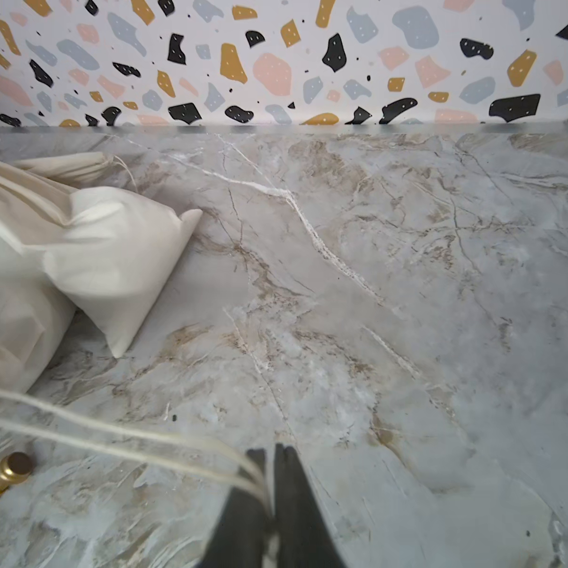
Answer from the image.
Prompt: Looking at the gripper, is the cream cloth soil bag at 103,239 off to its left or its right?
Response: left

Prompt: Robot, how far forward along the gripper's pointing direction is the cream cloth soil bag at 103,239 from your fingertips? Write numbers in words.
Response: twenty-five centimetres

